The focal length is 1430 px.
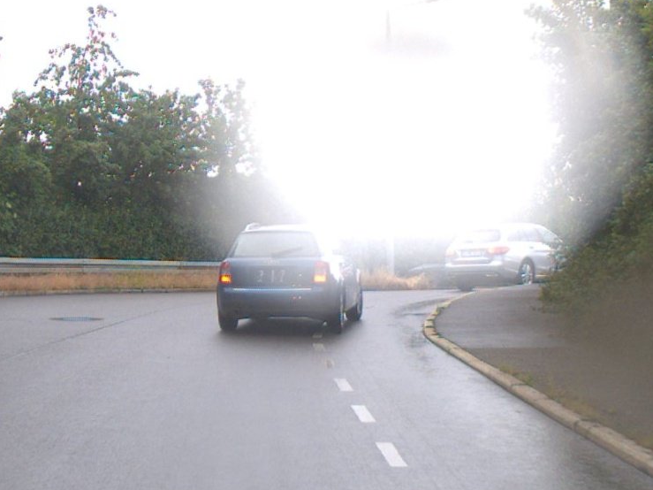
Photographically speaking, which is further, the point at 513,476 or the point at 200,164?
the point at 200,164

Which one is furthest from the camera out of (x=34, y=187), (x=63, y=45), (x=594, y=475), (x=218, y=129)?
(x=218, y=129)

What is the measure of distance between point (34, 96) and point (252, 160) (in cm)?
755

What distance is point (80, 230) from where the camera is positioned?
37.3 metres

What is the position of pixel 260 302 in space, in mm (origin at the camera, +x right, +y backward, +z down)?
(-878, -18736, 707)

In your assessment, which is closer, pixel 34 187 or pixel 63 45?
pixel 34 187

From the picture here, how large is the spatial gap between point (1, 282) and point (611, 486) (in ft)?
74.4

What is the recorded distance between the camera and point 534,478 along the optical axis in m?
8.55

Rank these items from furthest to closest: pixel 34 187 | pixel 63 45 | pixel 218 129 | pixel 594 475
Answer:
pixel 218 129
pixel 63 45
pixel 34 187
pixel 594 475

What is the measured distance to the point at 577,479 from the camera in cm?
851

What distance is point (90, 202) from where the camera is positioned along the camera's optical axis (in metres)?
38.5

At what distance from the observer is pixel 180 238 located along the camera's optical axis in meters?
40.3

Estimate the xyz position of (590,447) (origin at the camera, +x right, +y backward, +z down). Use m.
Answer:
(1.76, -9.64, 1.29)

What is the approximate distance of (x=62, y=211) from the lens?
3668 cm

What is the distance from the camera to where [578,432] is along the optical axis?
35.1 ft

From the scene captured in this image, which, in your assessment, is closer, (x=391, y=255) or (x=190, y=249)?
(x=190, y=249)

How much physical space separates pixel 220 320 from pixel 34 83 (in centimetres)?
2219

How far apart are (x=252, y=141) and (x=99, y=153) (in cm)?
829

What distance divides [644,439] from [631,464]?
25.1 inches

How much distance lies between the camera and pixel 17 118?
35.7 metres

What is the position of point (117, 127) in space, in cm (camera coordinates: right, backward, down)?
(-583, -3958, -312)

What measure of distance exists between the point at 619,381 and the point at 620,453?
329 cm

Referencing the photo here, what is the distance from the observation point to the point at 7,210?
1380 inches
